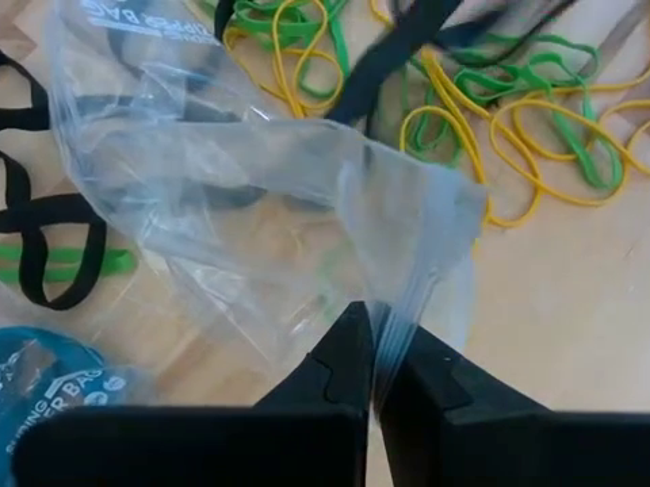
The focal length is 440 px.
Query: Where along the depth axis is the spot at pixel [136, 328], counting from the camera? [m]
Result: 0.202 m
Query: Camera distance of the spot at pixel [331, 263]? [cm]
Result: 20.5 cm
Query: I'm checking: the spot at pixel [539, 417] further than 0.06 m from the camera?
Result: no
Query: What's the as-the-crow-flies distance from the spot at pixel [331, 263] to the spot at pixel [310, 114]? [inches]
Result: 3.1 in
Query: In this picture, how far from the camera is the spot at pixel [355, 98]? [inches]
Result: 8.9 in
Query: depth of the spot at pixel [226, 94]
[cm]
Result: 22.0 cm
